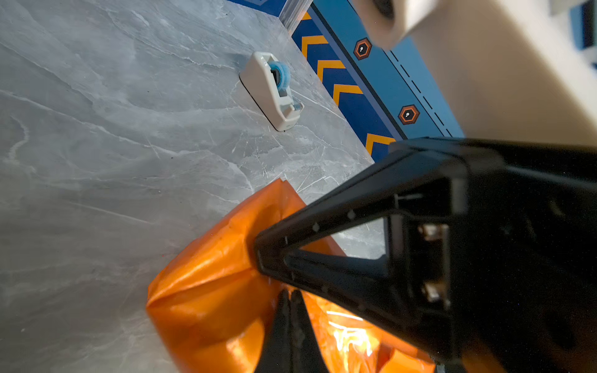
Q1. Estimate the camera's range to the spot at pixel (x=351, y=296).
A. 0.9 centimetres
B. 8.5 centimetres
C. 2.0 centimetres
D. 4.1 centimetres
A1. B. 8.5 centimetres

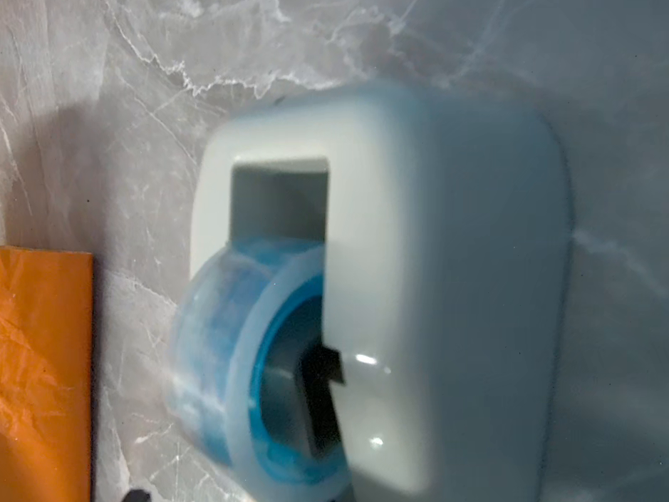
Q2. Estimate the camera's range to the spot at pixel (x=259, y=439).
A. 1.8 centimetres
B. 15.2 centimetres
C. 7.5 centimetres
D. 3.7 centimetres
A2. C. 7.5 centimetres

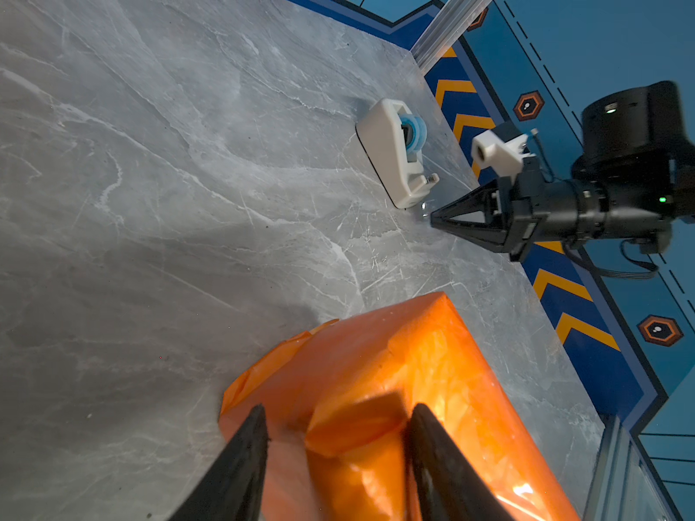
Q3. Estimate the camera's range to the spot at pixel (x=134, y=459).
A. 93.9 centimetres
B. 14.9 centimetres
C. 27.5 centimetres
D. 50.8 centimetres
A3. B. 14.9 centimetres

